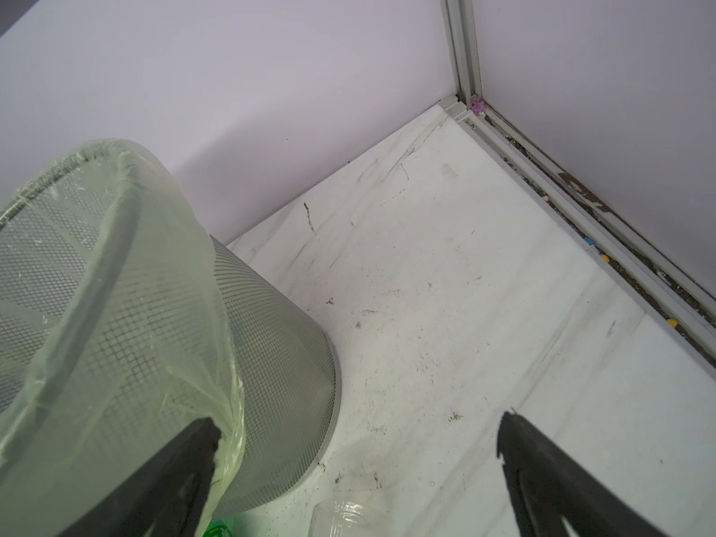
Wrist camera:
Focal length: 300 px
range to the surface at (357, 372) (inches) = 14.2
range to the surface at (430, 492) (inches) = 11.1
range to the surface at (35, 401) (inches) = 4.2
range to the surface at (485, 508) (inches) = 10.3
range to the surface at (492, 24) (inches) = 15.7
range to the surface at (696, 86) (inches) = 8.7
